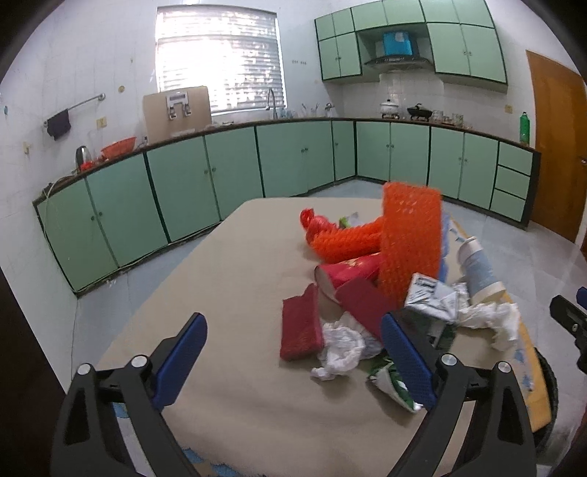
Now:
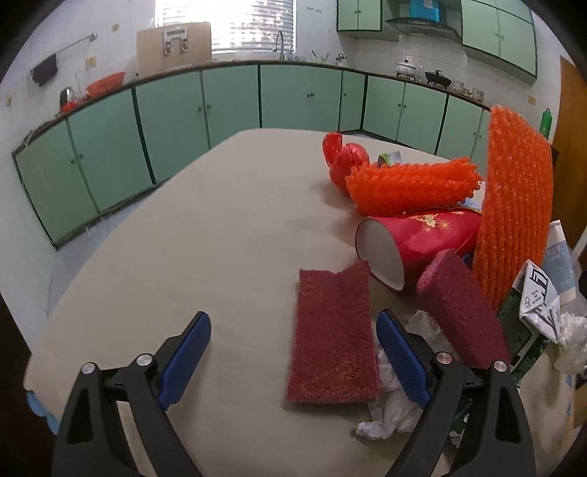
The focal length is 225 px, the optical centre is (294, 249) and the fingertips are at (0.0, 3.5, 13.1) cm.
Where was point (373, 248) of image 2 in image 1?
[322, 282]
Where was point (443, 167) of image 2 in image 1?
[368, 226]
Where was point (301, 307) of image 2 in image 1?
[283, 317]
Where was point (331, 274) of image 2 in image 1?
[299, 297]
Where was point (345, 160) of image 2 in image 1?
[313, 229]
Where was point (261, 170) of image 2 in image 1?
[262, 237]
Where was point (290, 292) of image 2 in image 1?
[278, 312]
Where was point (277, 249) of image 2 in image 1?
[272, 289]
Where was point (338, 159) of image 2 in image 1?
[309, 228]
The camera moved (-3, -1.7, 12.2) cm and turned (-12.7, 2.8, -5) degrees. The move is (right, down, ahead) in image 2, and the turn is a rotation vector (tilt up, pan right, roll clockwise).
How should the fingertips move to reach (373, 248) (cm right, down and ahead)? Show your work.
Match in image 1: (322, 282)
Lens distortion: small
Without the rotation = (322, 282) rotated by (12.7, -2.8, 5) degrees = (310, 234)
Shift in x = 310 − 373 = -63 px
Pixels from centre = 310 − 294 = 16 px
Depth = (focal length × move right − pixels from centre × move ahead) / shift = (225 × (-3) − 16 × 12.2) / (-63) = (-675 − 195.2) / (-63) = -870.2 / (-63) = 13.8 cm
Right of the camera ≈ 5.1 cm
Down from the camera ≈ -0.1 cm
Offset = (right, down, depth) − fingertips = (5.1, -0.1, 13.8) − (0.0, 3.5, 13.1) = (5.1, -3.6, 0.7) cm
If I closed now, would that point be between the fingertips? no
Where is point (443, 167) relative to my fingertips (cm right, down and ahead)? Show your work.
Match in image 1: (368, 226)
Lens distortion: too large to triangulate
Depth ≈ 13.7 cm
Right of the camera ≈ 11.5 cm
Down from the camera ≈ -6.4 cm
Offset = (right, down, depth) − fingertips = (11.5, -6.4, 13.7) − (0.0, 3.5, 13.1) = (11.5, -9.9, 0.6) cm
If I closed now, would that point be between the fingertips? no
